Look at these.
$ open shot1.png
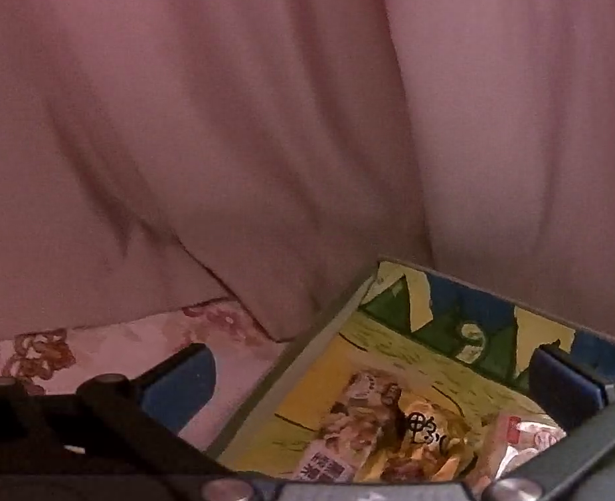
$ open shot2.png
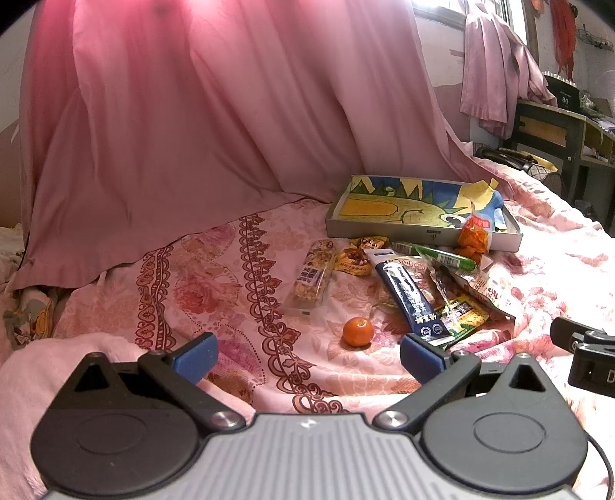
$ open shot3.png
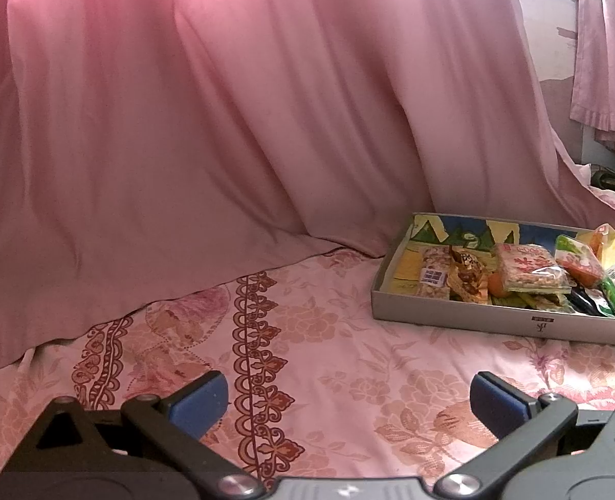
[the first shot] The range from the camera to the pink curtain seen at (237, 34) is 33.2 centimetres.
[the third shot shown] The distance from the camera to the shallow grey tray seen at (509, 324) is 33.2 centimetres.
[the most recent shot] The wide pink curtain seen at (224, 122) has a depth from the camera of 51.1 centimetres.
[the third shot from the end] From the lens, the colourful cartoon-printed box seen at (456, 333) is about 36.3 centimetres away.
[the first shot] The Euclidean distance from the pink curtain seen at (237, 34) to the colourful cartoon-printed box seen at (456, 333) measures 27.9 centimetres.
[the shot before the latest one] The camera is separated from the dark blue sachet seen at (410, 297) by 31.2 centimetres.
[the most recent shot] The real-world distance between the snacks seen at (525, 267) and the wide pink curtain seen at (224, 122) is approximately 43.4 centimetres.
